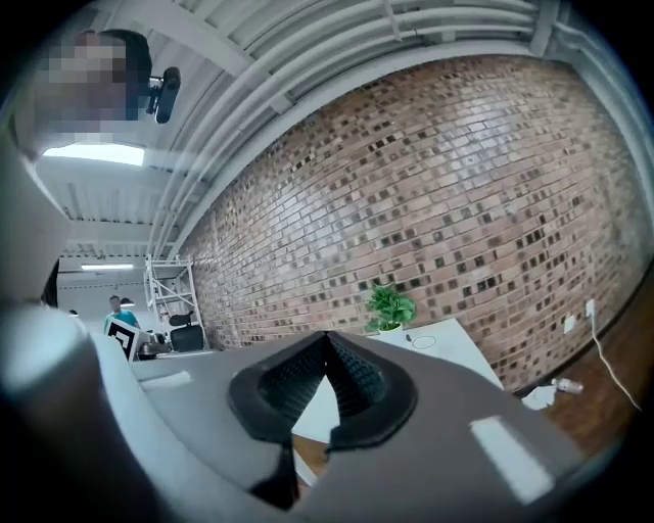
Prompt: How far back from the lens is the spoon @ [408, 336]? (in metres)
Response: 0.660

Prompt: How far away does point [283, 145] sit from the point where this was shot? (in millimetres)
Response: 1063

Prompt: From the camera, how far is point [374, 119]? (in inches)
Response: 29.7

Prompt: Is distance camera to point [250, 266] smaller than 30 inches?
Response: No

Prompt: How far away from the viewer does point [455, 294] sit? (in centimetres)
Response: 61.8

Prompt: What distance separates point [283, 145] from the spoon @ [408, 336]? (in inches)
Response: 60.7

